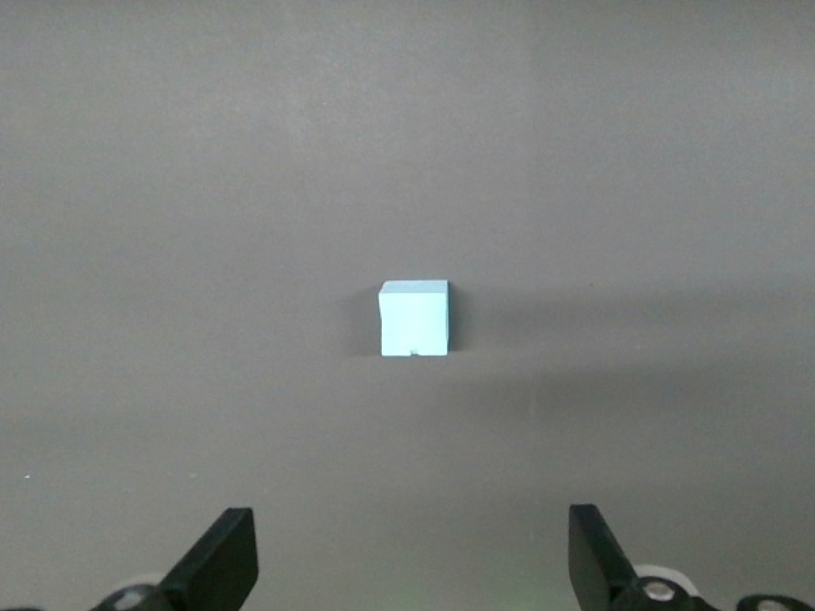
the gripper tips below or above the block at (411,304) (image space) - below
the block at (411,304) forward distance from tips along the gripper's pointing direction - 324 millimeters
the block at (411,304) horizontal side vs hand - left
